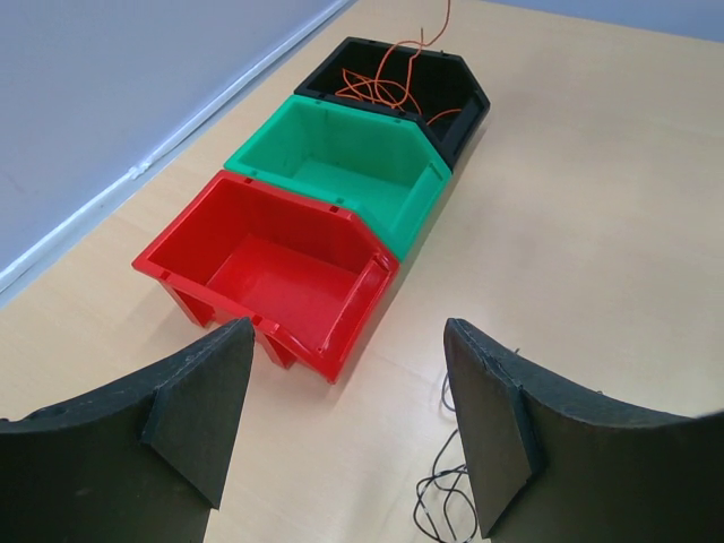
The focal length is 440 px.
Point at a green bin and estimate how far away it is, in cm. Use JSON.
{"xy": [365, 163], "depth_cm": 46.3}
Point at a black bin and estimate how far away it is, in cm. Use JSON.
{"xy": [444, 84], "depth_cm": 47.8}
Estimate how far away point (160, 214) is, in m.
0.487
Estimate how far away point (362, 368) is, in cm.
36.4
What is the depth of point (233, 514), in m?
0.311
